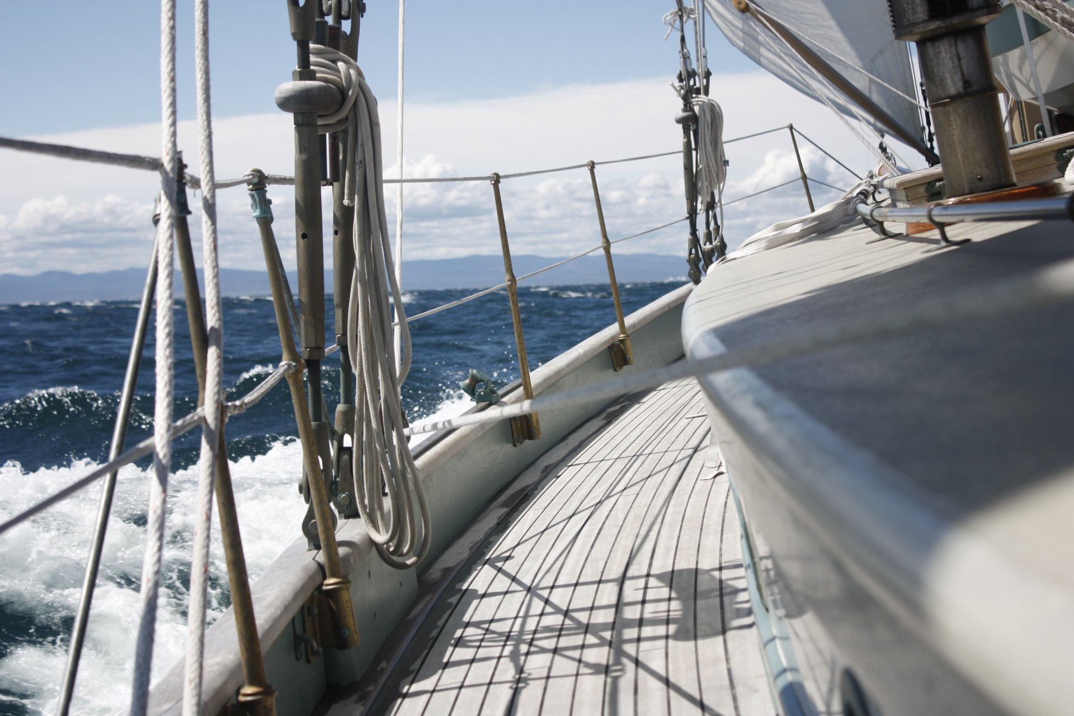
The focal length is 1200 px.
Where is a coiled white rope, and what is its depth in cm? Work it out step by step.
Pixel: (375, 342)
Endpoints: (349, 58), (401, 565)
Apparent span = sqrt((401 - 349)^2 + (565 - 58)^2) = 510 px
Actual span: about 78.0 cm
Distance = focal length * actual span / apparent span = 1200 * 78.0 / 510 = 183.5 cm
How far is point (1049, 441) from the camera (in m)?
0.89
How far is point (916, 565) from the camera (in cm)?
83.5
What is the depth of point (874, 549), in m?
0.86
